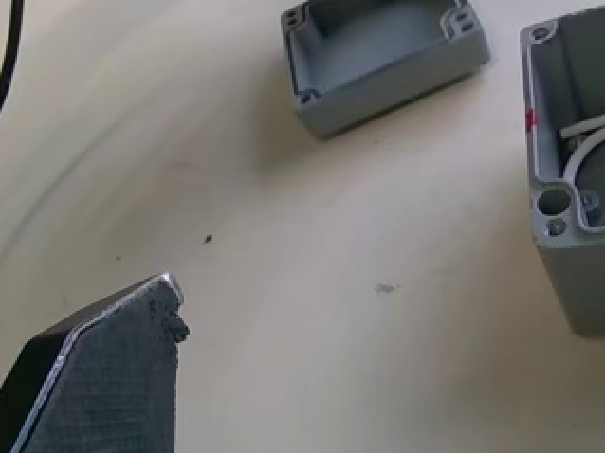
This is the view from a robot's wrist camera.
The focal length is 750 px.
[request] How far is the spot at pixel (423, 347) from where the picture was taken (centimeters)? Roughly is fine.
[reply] 22 centimeters
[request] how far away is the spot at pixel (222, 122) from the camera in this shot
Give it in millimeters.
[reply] 332 millimeters
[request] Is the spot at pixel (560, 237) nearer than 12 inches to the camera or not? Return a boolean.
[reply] True
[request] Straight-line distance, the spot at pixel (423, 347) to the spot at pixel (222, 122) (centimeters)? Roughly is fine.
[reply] 16 centimeters
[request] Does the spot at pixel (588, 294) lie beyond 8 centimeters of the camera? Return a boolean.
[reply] True
